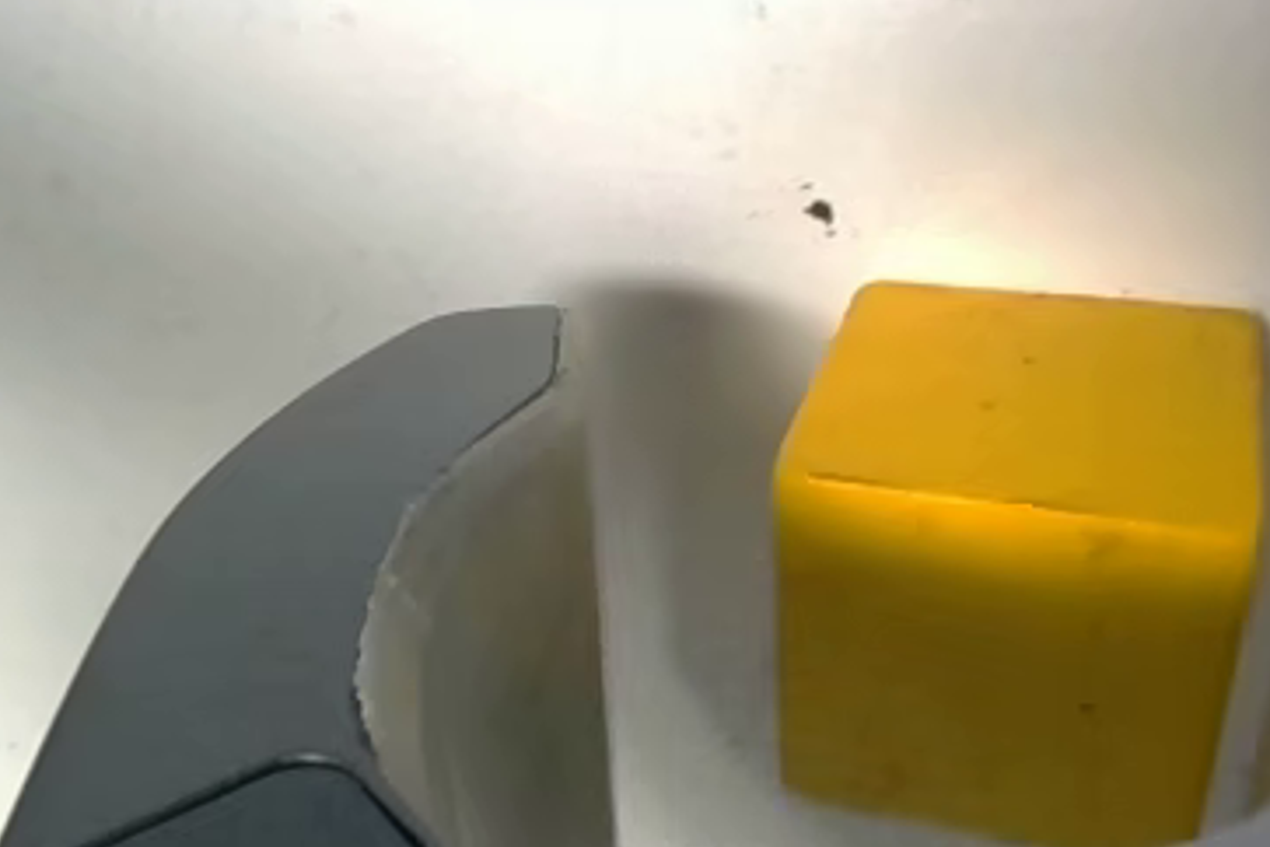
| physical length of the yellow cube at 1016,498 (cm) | 5.4 |
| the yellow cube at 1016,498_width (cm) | 3.8 |
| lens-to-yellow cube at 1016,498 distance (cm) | 11.4 |
